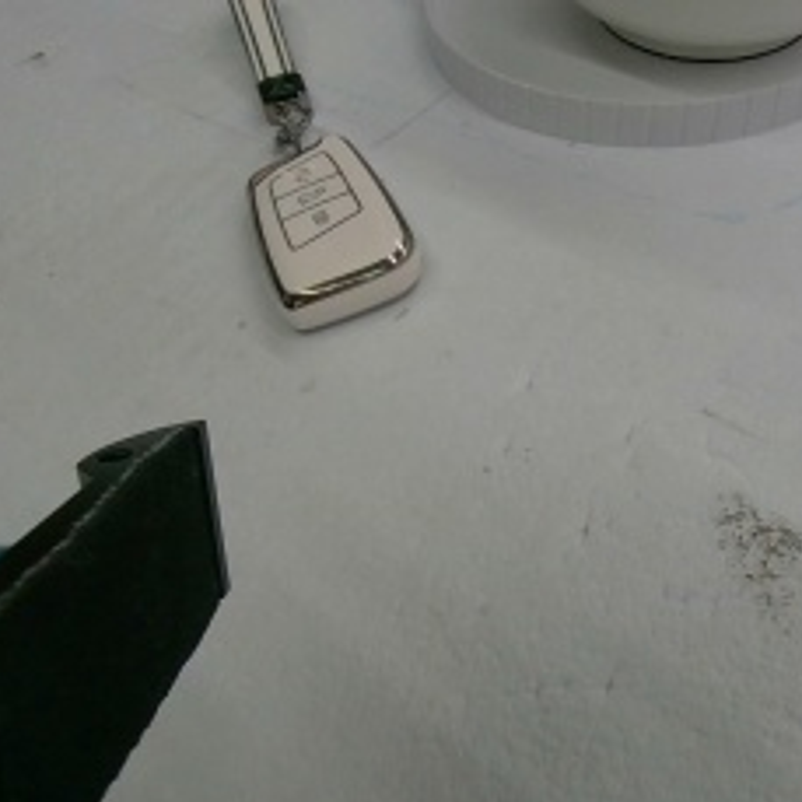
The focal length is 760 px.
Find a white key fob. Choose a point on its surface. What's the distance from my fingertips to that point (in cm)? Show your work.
Where the fingertips would meet: pixel (556, 463), depth ≈ 11.2 cm
White key fob: pixel (330, 222), depth ≈ 20.6 cm
Ahead = object depth − fingertip depth = 20.6 − 11.2 = 9.4 cm
Right of the fingertips ≈ -5.4 cm
Down from the fingertips ≈ -6.0 cm
Distance = √(ahead² + right² + down²) = √(9.4² + (-5.4)² + (-6.0)²) = 12.4 cm
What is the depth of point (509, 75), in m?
0.25
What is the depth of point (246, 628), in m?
0.16
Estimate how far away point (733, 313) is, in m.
0.20
